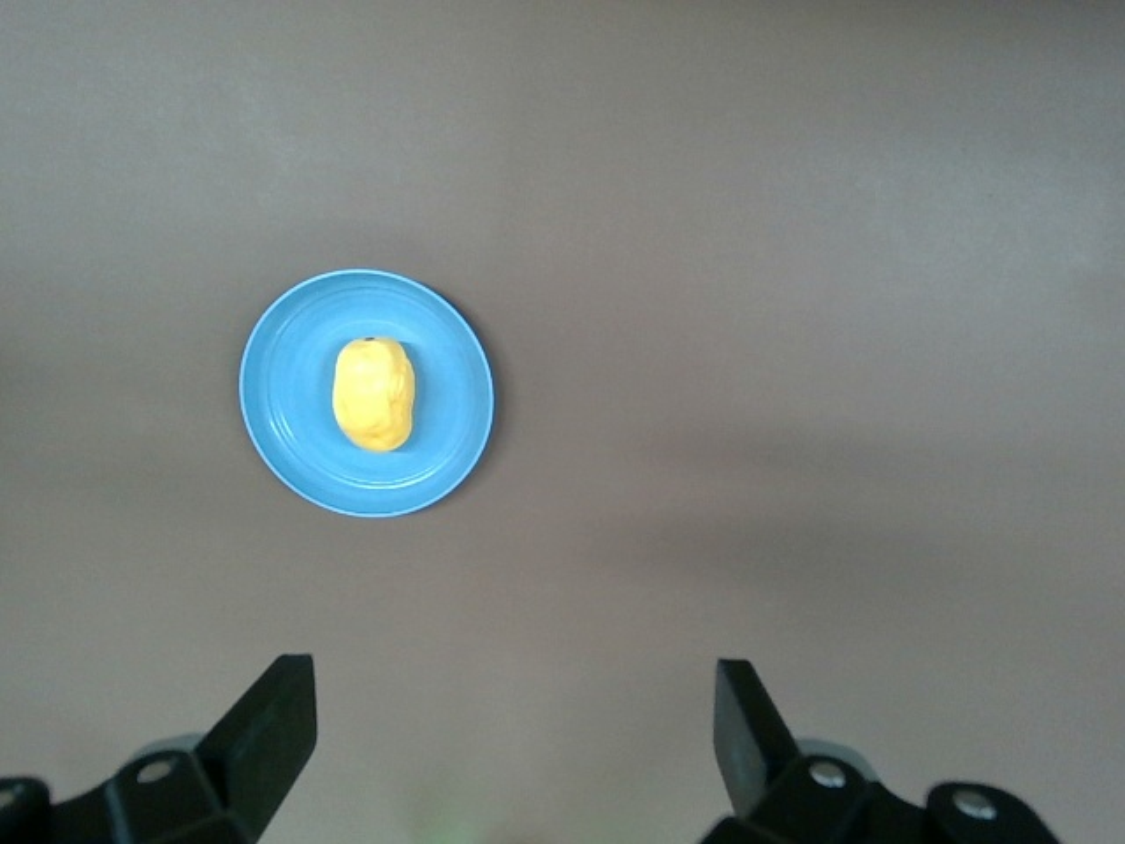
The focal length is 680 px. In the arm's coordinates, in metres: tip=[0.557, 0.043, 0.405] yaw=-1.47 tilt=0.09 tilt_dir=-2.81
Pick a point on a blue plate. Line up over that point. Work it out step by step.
Blue plate: pixel (341, 306)
Where the gripper would land: (538, 396)
Error right in the image ≈ -0.153 m
Error up in the image ≈ 0.075 m
Image right, in the arm's axes = (cos(yaw), sin(yaw)) = (cos(-1.47), sin(-1.47)) = (0.101, -0.995)
Image up, in the arm's axes = (-sin(yaw), cos(yaw)) = (0.995, 0.101)
Move = error right × image right + error up × image up = -0.153 × (0.101, -0.995) + 0.075 × (0.995, 0.101) = (0.059, 0.160) m
Goal = tip + move = (0.557, 0.043) + (0.059, 0.160) = (0.616, 0.203) m
Length of the move = √(0.059² + 0.160²) = 0.171 m
Already lined up (within 0.02 m)? 0.171 ≥ 0.02, so no
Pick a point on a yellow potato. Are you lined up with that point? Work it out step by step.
Yellow potato: pixel (373, 387)
Where the gripper would land: (538, 396)
Error right in the image ≈ -0.122 m
Error up in the image ≈ 0.016 m
Image right, in the arm's axes = (cos(yaw), sin(yaw)) = (cos(-1.47), sin(-1.47)) = (0.101, -0.995)
Image up, in the arm's axes = (-sin(yaw), cos(yaw)) = (0.995, 0.101)
Move = error right × image right + error up × image up = -0.122 × (0.101, -0.995) + 0.016 × (0.995, 0.101) = (0.004, 0.123) m
Goal = tip + move = (0.557, 0.043) + (0.004, 0.123) = (0.561, 0.166) m
Length of the move = √(0.004² + 0.123²) = 0.123 m
Lined up (within 0.02 m)? 0.123 ≥ 0.02, so no
